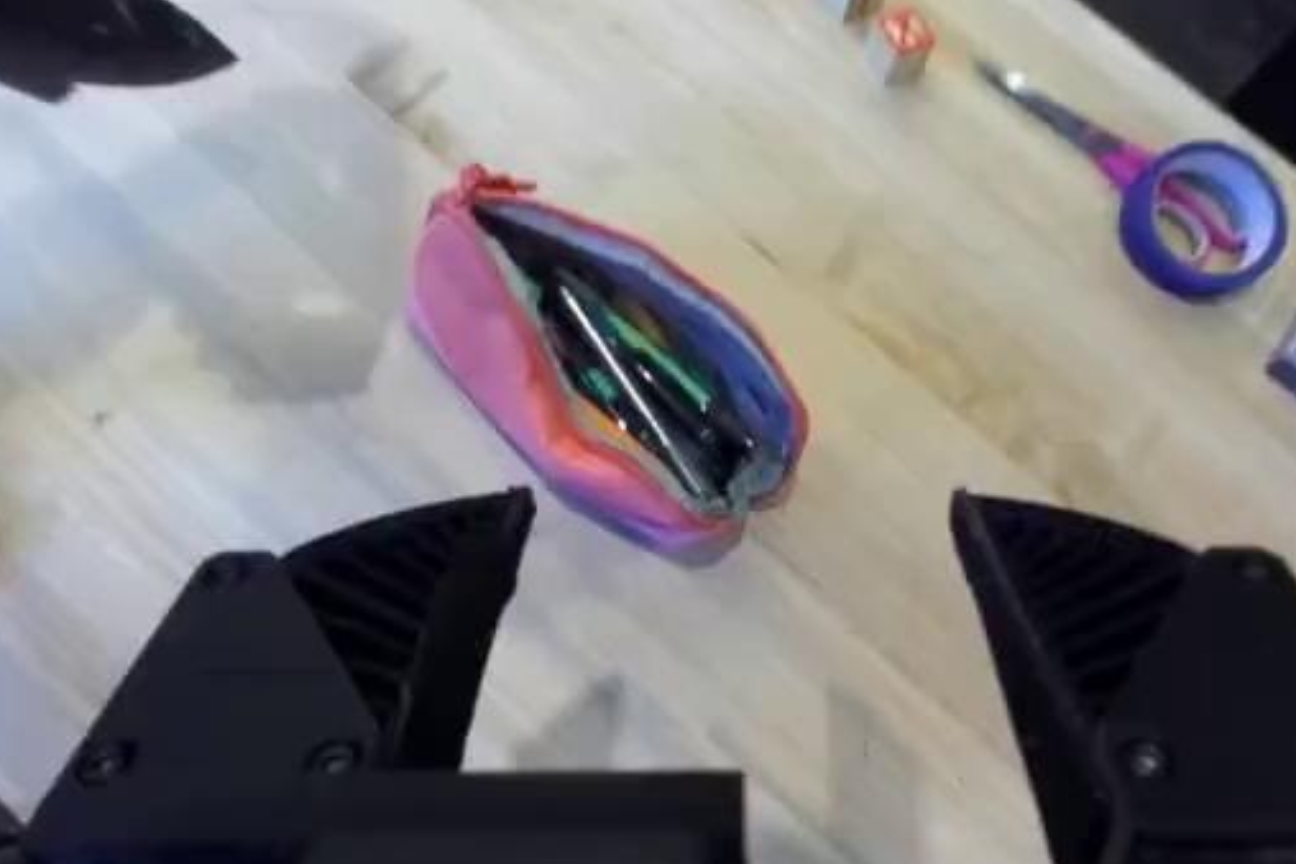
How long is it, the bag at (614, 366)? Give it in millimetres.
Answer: 215 millimetres
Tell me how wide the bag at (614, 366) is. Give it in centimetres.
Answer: 11.2 centimetres
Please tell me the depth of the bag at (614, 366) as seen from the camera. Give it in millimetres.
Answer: 474 millimetres
